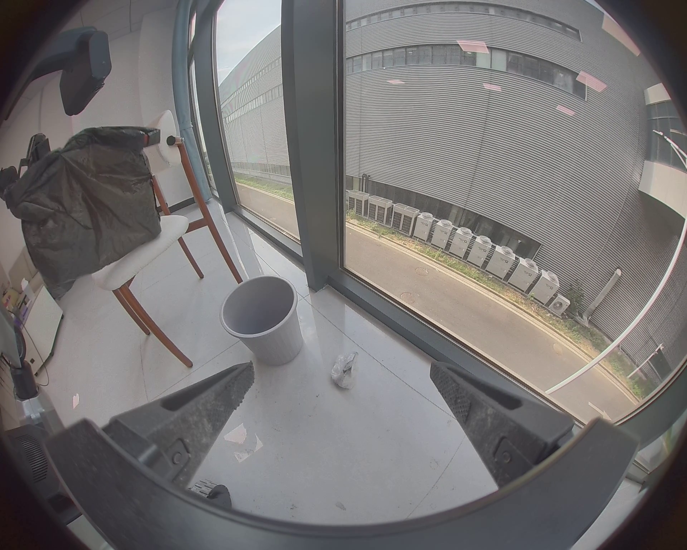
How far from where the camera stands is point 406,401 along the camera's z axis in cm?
48.4

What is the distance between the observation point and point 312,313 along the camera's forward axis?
2.446ft

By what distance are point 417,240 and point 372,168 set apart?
0.259 m

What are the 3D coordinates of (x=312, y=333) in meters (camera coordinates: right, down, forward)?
(-0.113, 0.218, 0.673)

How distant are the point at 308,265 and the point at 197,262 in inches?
33.50

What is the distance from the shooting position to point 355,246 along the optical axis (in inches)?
29.56

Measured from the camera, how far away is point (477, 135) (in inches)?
11.37

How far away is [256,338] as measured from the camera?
0.406 m

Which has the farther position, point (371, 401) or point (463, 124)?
point (371, 401)

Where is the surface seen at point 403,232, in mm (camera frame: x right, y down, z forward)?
(191, -134, 556)

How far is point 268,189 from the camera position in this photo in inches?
41.38

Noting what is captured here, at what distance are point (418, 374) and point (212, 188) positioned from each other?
286.9 centimetres

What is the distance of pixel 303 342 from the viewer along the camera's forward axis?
0.646 m

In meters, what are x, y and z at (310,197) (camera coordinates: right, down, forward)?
(-0.104, -0.250, 0.568)

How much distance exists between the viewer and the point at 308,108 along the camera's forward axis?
0.399 meters

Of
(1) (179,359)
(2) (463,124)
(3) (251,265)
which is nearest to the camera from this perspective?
(2) (463,124)

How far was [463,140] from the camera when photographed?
31.5 cm

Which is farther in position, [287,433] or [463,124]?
[287,433]

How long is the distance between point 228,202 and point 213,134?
0.645m

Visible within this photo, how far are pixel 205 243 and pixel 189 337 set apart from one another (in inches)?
33.11

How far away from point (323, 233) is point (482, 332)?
2.159 ft

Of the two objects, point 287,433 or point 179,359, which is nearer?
point 287,433

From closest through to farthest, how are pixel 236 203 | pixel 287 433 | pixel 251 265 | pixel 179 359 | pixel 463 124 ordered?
pixel 463 124, pixel 287 433, pixel 179 359, pixel 251 265, pixel 236 203
